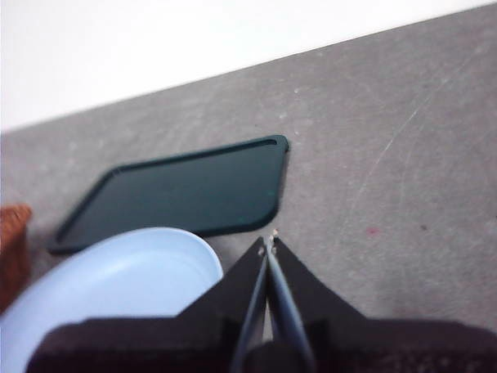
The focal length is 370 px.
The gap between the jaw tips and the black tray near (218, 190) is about 28.0 centimeters.
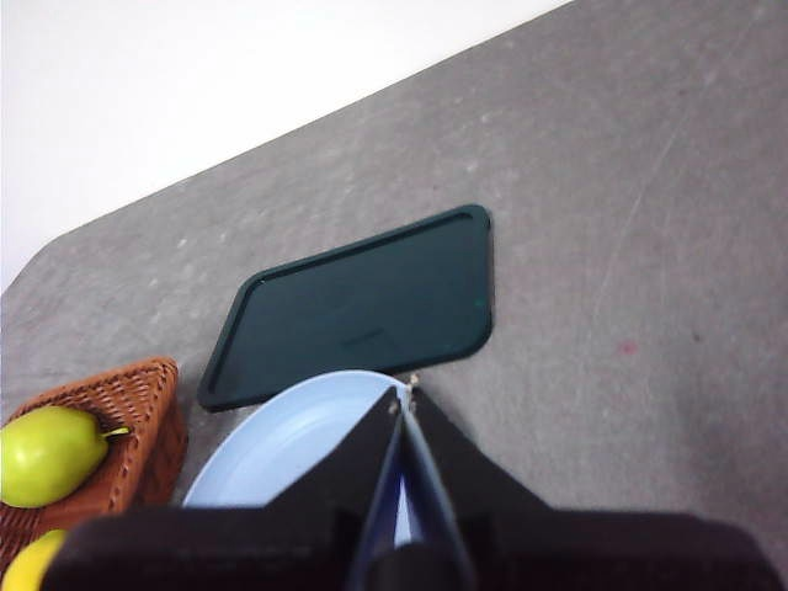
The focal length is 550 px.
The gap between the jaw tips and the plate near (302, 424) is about 30.5 centimeters.
